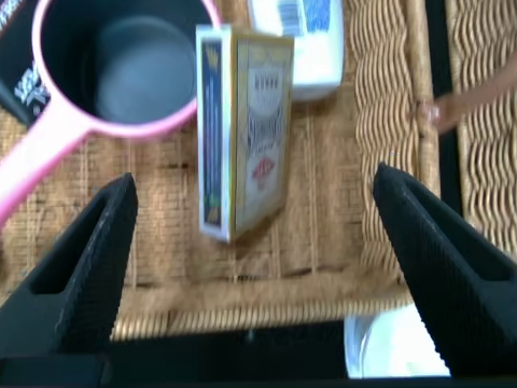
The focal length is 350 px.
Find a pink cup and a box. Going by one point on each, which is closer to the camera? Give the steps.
Pink cup: at (112, 46), depth: about 18.9 cm
Box: at (245, 58), depth: about 14.9 cm
Comparison: 14.9 < 18.9
Closer to the camera: box
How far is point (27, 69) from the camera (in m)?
0.194
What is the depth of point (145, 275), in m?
0.216
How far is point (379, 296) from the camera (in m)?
0.172
